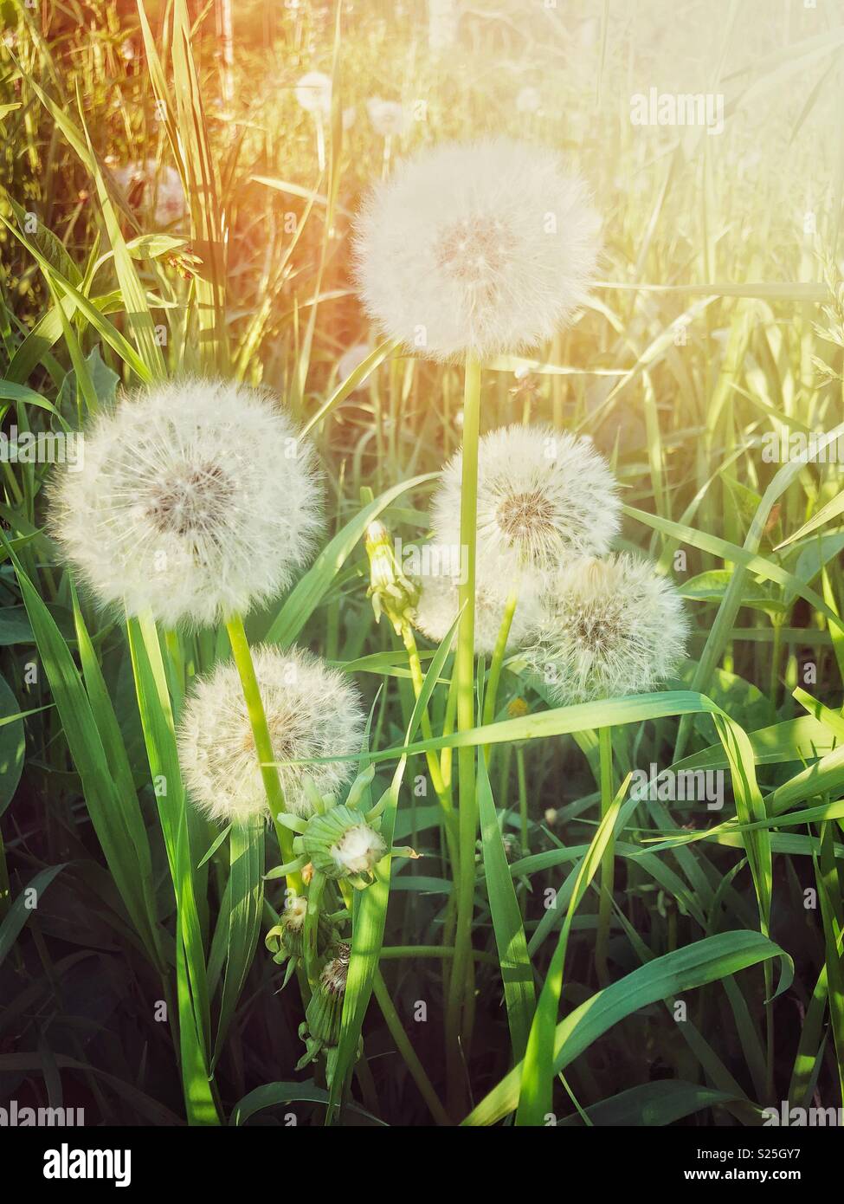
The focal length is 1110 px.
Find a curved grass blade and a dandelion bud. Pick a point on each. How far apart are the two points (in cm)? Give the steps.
Curved grass blade: at (636, 997), depth ≈ 22.1 cm
Dandelion bud: at (388, 579), depth ≈ 21.2 cm
Difference across the image ≈ 9.6 cm
Depth difference = 22.1 - 21.2 = 0.9 cm
Total distance = √(difference across the image² + depth difference²) = √(9.6² + 0.9²) = 9.6 cm
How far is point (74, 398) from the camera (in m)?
0.25
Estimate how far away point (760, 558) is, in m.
0.24
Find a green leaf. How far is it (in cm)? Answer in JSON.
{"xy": [505, 920], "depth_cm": 22.6}
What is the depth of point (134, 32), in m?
0.24
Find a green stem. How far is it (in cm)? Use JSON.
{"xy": [464, 755], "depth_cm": 22.6}
